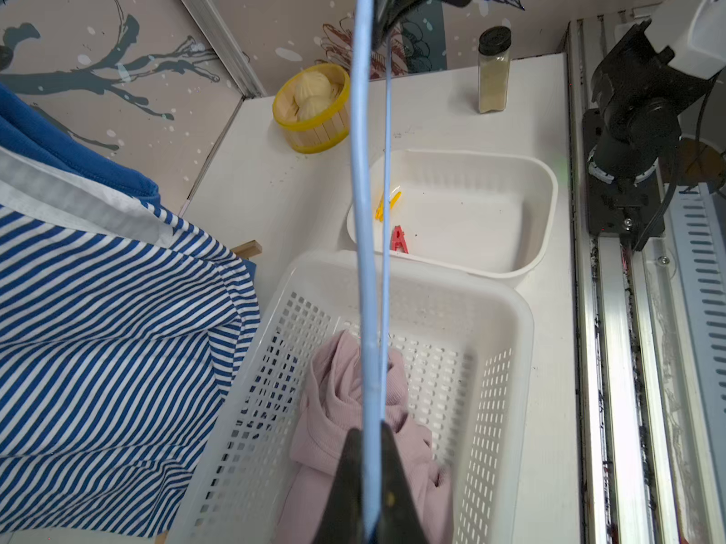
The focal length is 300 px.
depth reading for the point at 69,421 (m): 0.270
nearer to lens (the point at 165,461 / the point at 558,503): point at 558,503
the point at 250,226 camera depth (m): 0.571
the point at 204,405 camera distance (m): 0.356
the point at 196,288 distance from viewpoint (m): 0.316
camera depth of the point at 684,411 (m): 0.285
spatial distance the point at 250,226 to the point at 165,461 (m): 0.357
